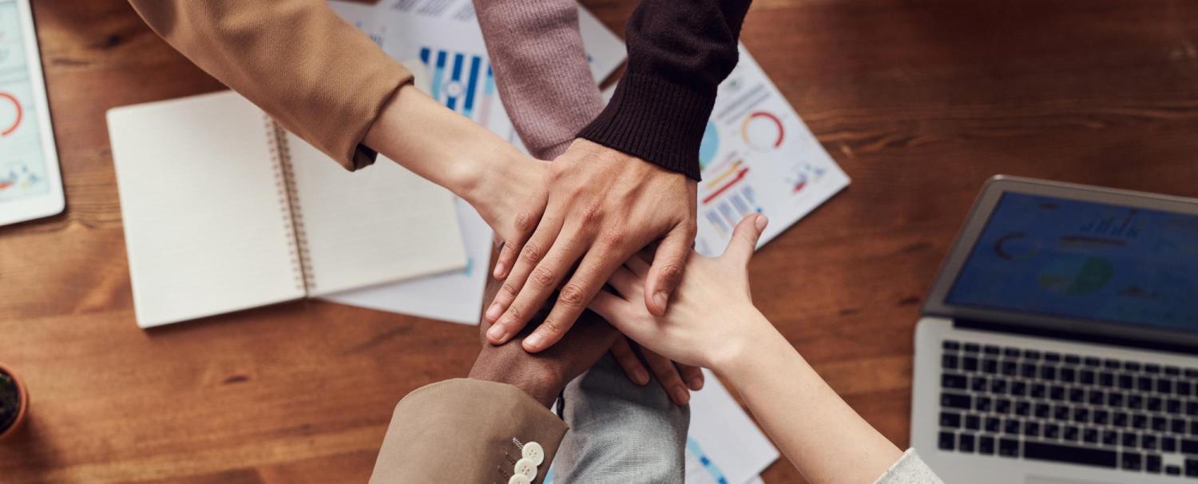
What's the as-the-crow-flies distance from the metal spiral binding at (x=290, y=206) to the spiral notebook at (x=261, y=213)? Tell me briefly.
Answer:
Looks like 24 mm.
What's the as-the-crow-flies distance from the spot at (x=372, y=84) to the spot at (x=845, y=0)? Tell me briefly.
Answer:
Looks like 429 mm.
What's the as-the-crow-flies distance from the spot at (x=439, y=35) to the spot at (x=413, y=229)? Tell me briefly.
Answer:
Looks like 172 mm.
